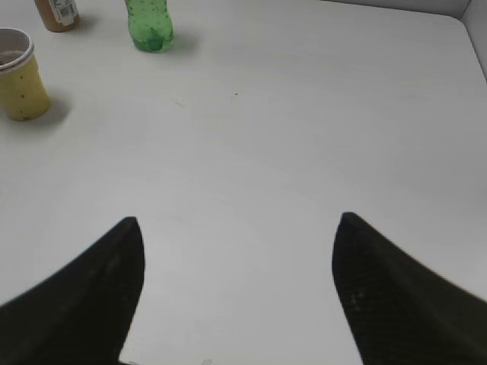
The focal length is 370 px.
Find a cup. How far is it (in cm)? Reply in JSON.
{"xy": [24, 99], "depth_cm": 41.6}
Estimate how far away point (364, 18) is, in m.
0.60
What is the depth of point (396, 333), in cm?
8.1
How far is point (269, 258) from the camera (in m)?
0.35
